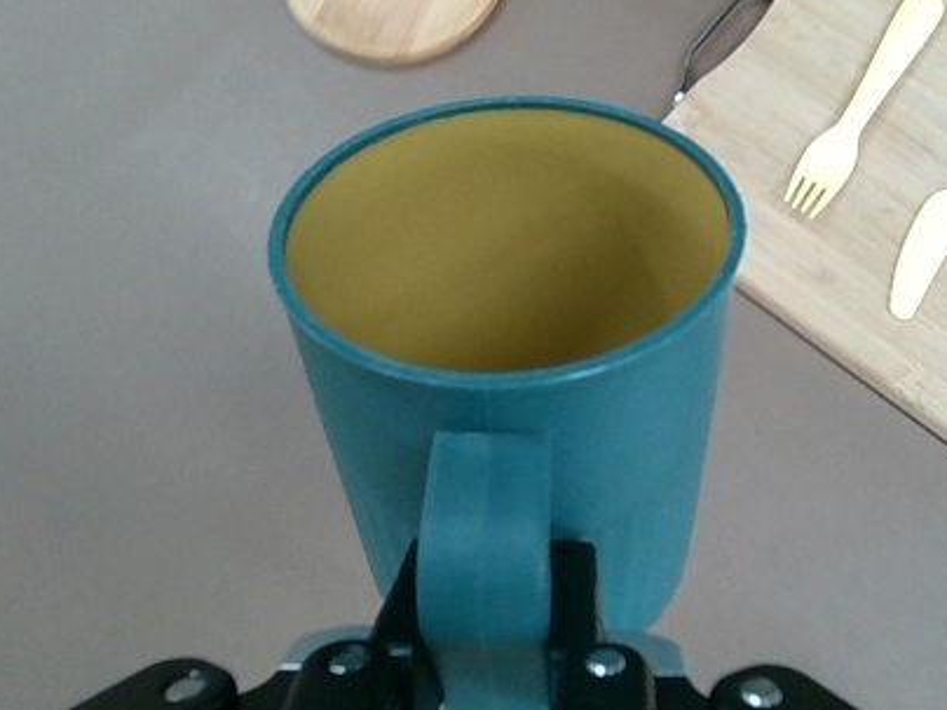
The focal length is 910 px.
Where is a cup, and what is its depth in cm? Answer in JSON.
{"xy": [505, 270], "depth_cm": 18.9}
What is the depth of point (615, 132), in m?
0.171
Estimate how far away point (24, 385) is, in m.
0.490
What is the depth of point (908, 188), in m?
0.480
